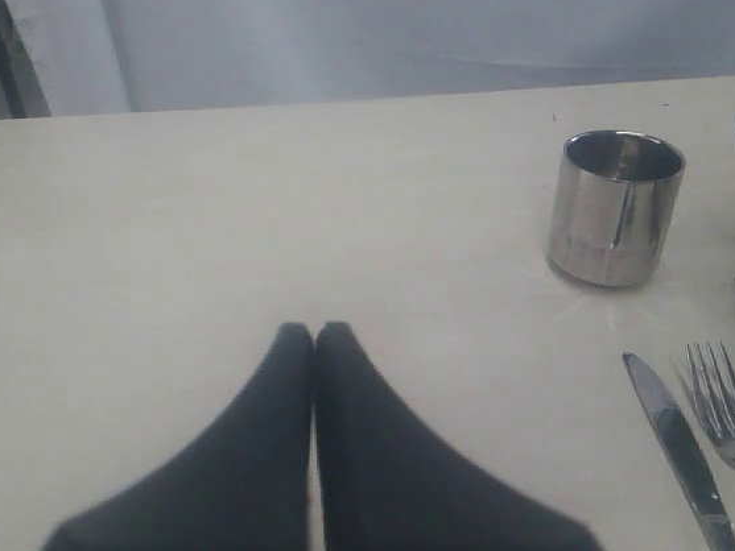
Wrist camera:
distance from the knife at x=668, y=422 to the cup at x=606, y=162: 0.17 metres.
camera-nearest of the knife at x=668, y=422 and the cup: The knife.
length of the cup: 0.10 metres.
